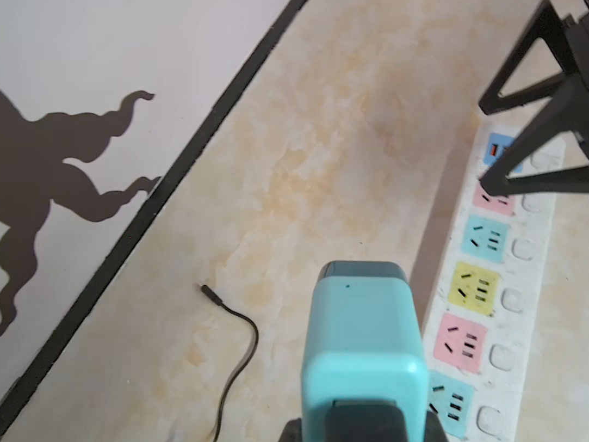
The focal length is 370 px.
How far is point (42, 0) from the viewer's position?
1.081 feet

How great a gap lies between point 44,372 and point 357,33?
1.565ft

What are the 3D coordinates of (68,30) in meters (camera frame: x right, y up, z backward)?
(-0.186, 0.150, -0.350)

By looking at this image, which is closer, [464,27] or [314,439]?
[314,439]

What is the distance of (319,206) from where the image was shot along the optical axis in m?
0.370

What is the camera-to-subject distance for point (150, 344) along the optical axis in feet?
1.166

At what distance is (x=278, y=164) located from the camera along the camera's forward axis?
1.322 feet

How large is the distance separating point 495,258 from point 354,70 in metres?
0.267

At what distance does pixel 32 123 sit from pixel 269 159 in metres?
0.201

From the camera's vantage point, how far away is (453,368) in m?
0.251

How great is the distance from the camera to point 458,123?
366 millimetres

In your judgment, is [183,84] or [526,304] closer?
[526,304]

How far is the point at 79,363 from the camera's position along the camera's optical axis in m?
0.367

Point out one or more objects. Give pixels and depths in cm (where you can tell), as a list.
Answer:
- black USB cable [212,294]
- teal plug [360,351]: 7.0 cm

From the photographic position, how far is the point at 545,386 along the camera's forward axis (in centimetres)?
25.3

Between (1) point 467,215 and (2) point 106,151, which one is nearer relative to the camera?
(1) point 467,215

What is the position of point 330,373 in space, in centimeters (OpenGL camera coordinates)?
(0.7, -2.7, -6.9)

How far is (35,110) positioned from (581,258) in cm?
48.2
